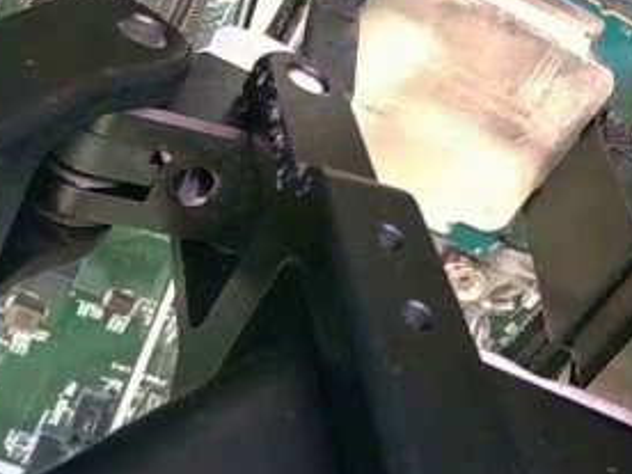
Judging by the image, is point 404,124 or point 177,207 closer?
point 177,207

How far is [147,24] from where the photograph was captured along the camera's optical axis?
0.352 ft

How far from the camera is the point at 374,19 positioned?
136 mm

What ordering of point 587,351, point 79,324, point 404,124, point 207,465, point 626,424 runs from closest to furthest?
1. point 207,465
2. point 626,424
3. point 587,351
4. point 404,124
5. point 79,324

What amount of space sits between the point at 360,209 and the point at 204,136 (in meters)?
0.025

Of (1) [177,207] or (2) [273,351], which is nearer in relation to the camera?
(2) [273,351]

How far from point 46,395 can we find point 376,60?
0.390 feet

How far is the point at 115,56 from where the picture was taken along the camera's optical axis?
0.325 ft

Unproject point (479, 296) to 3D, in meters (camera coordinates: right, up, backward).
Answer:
(0.032, -0.012, -0.179)

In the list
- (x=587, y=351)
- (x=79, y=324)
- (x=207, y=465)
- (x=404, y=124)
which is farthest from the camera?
(x=79, y=324)

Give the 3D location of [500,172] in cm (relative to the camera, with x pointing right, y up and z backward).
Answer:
(3.1, 1.1, -14.8)

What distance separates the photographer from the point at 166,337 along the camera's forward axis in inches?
7.88

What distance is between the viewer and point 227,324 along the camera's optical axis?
0.333ft

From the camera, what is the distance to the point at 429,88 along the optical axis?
0.465 feet

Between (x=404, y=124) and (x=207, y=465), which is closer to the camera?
(x=207, y=465)

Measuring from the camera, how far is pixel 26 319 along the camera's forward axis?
0.199 metres

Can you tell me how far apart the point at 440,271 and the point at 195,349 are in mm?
33

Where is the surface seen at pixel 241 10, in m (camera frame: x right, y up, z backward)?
(-0.012, 0.037, -0.148)

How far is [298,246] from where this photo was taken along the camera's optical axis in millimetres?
90

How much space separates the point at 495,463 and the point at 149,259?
12.7 cm

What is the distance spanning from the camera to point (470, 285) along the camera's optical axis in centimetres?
17.6

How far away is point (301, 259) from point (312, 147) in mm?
16
